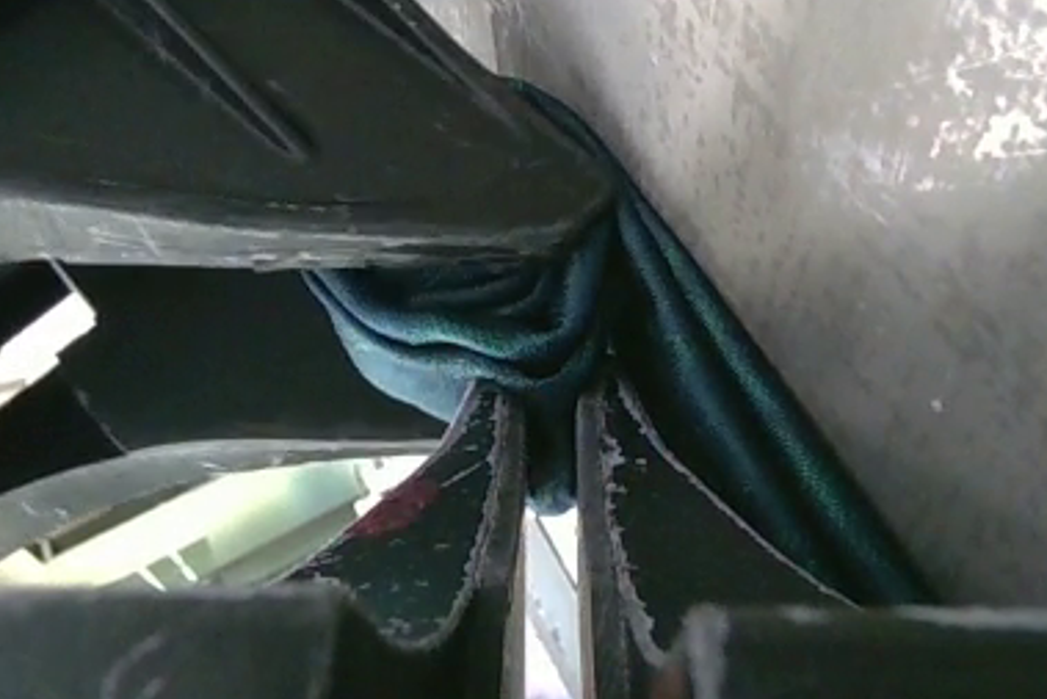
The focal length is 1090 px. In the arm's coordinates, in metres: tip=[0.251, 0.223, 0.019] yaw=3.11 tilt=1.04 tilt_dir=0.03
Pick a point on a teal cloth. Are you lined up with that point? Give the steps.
Teal cloth: at (531, 327)
Where the gripper would land if lowered straight down: (569, 357)
Offset right in the image ≈ 0.004 m
Offset up in the image ≈ 0.022 m
Image right, in the arm's axes = (cos(yaw), sin(yaw)) = (cos(3.11), sin(3.11)) = (-1.000, 0.032)
Image up, in the arm's axes = (-sin(yaw), cos(yaw)) = (-0.032, -1.000)
Move = offset right × image right + offset up × image up = 0.004 × (-1.000, 0.032) + 0.022 × (-0.032, -1.000) = (-0.005, -0.022) m
Goal = tip + move = (0.251, 0.223) + (-0.005, -0.022) = (0.246, 0.201) m
Distance to move = √((-0.005)² + (-0.022)²) = 0.023 m
Lined up (within 0.02 m)? 0.023 ≥ 0.02, so no
